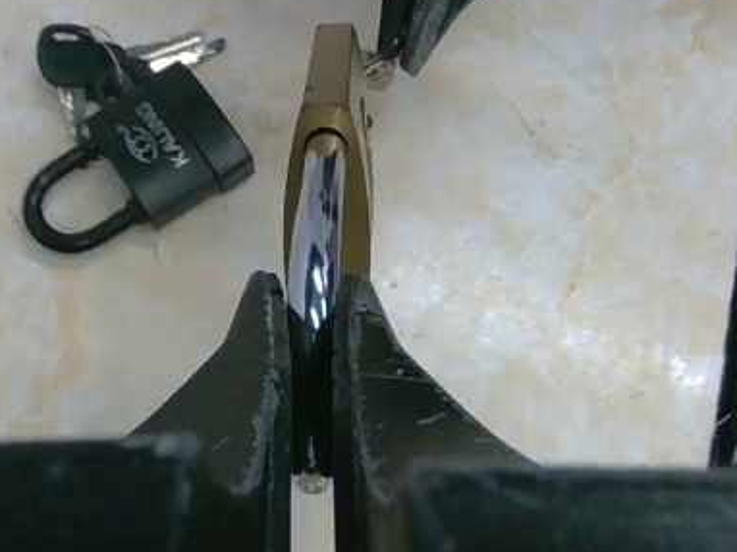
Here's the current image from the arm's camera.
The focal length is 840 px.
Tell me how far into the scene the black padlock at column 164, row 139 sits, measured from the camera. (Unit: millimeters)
approx. 329 mm
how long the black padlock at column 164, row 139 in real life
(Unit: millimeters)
approx. 88 mm
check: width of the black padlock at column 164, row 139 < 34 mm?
no
